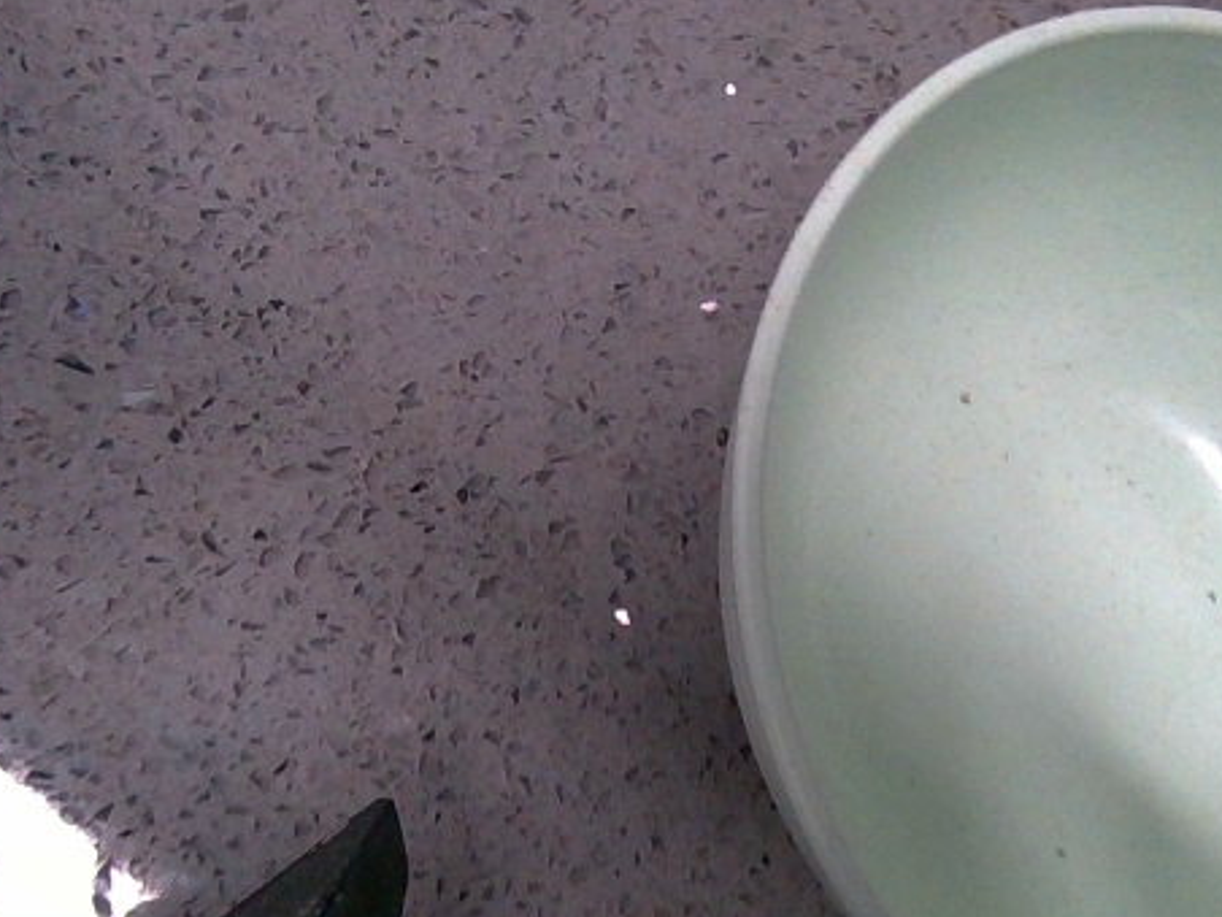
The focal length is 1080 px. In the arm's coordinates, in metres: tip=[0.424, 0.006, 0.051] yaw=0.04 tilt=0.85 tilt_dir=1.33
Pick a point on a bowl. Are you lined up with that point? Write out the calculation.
Bowl: pixel (1166, 461)
Where the gripper would land, going straight down: (823, 831)
Offset right in the image ≈ 0.075 m
Offset up in the image ≈ 0.063 m
Image right, in the arm's axes = (cos(yaw), sin(yaw)) = (cos(0.04), sin(0.04)) = (0.999, 0.040)
Image up, in the arm's axes = (-sin(yaw), cos(yaw)) = (-0.040, 0.999)
Move = offset right × image right + offset up × image up = 0.075 × (0.999, 0.040) + 0.063 × (-0.040, 0.999) = (0.072, 0.066) m
Target = tip + move = (0.424, 0.006) + (0.072, 0.066) = (0.496, 0.072) m
Length of the move = √(0.072² + 0.066²) = 0.098 m
Lined up (within 0.02 m)? 0.098 ≥ 0.02, so no
